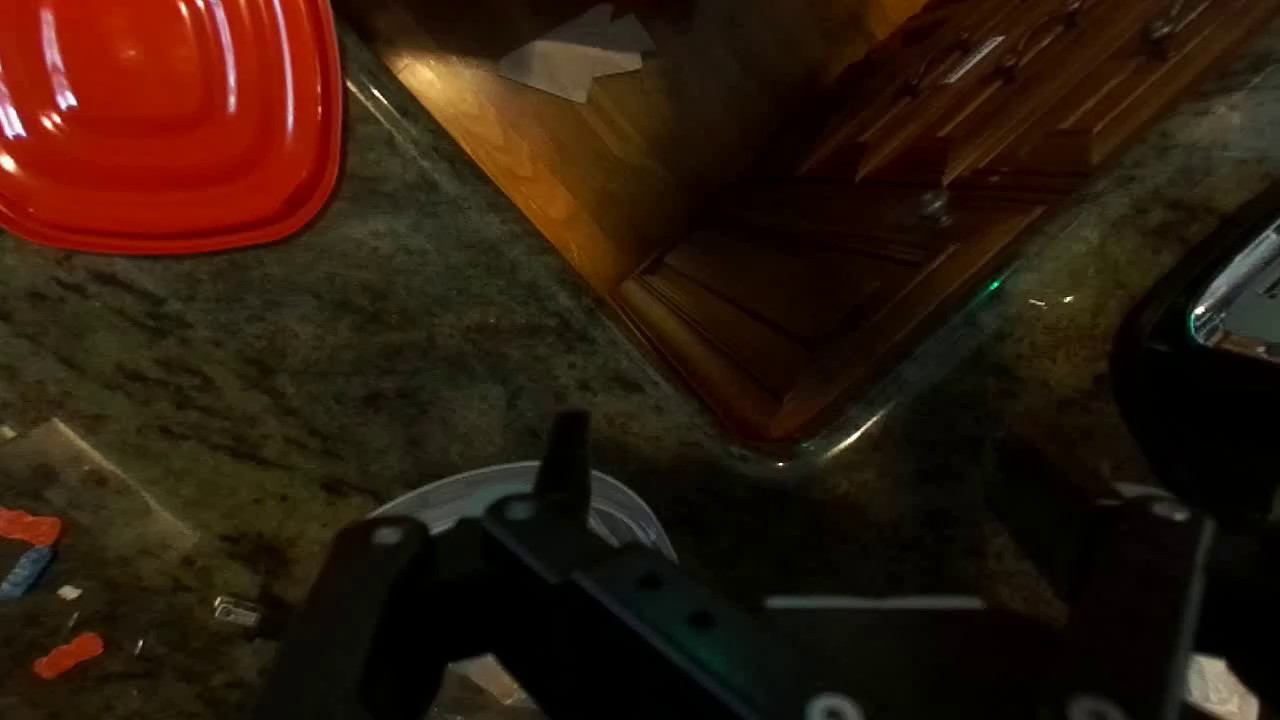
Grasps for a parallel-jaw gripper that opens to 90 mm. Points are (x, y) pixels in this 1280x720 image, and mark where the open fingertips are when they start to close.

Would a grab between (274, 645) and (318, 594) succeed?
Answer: No

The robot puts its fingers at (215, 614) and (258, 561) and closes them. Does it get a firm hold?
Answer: Yes

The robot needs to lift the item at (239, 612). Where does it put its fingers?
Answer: [[198, 572], [296, 613]]

